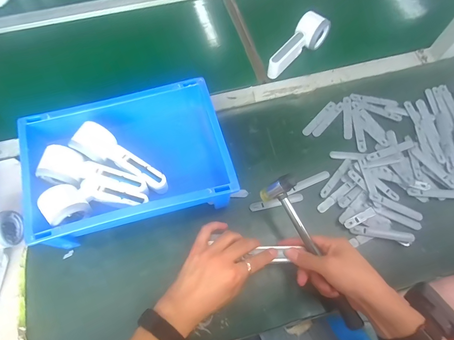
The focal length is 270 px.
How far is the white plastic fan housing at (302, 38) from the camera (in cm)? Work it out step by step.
Edges: (321, 15), (271, 79)
Physical size ≈ 16.8 cm
Size in pixels = √((321 - 271)² + (79 - 15)²) = 81 px
Depth = focal length × physical size / size in pixels = 270 × 16.8 / 81 = 56.0 cm
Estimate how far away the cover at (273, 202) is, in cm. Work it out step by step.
Edges: (249, 208), (303, 196)
Physical size ≈ 9.8 cm
Size in pixels = √((303 - 249)² + (208 - 196)²) = 55 px
Depth = focal length × physical size / size in pixels = 270 × 9.8 / 55 = 48.1 cm
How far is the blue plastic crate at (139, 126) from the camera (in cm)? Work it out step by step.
Edges: (22, 193), (228, 147)
Physical size ≈ 34.4 cm
Size in pixels = √((228 - 22)² + (193 - 147)²) = 211 px
Depth = focal length × physical size / size in pixels = 270 × 34.4 / 211 = 44.0 cm
